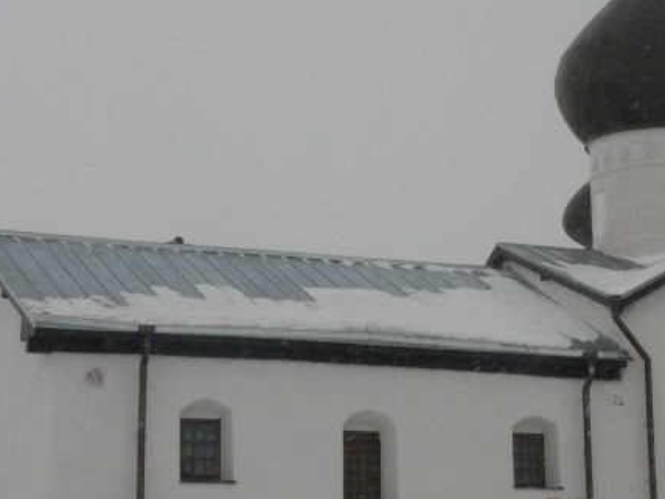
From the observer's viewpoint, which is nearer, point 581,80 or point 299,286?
point 299,286

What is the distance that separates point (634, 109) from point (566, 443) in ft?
23.5

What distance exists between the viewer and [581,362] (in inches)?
896

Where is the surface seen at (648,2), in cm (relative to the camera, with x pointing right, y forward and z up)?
(526, 2729, 411)

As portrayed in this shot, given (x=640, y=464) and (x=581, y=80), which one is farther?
(x=581, y=80)

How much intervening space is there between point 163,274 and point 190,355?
2222 millimetres

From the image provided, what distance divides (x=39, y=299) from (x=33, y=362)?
79 centimetres

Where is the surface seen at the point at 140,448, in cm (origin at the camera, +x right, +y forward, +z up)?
(-227, 1982, -236)

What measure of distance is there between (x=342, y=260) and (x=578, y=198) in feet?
41.0

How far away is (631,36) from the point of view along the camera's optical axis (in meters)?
27.1

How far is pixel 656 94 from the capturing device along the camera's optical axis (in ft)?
89.1

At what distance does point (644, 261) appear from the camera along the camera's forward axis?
26236 millimetres

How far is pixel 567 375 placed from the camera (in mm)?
22774

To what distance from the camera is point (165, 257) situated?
23.4 metres

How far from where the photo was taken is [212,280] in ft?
74.5

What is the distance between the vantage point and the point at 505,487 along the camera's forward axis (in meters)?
21.9

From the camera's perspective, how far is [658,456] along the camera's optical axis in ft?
75.4

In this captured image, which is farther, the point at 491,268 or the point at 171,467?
the point at 491,268

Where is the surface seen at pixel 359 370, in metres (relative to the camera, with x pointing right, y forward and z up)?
(0.36, 21.66, -1.58)

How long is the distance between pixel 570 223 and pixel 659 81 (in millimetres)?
9757

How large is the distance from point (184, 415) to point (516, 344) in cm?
469
